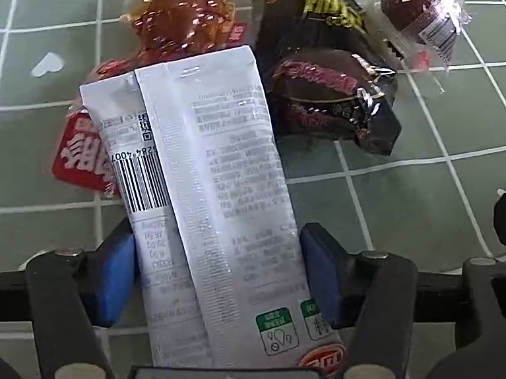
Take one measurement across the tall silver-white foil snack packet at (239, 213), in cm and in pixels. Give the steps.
True size: about 3.4 cm
Edges: (179, 231), (289, 200)
Size in pixels = sqrt((289 - 179)^2 + (231 - 200)^2) = 114 px
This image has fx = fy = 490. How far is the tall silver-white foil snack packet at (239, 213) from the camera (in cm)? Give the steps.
Distance from the camera = focal length * true size / size in pixels = 490 * 3.4 / 114 = 14.6 cm
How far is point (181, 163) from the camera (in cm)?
14.4
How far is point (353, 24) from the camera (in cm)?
20.5
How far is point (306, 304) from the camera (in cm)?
13.4
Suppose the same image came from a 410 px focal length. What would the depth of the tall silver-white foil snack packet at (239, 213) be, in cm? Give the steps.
Distance from the camera = focal length * true size / size in pixels = 410 * 3.4 / 114 = 12.2 cm
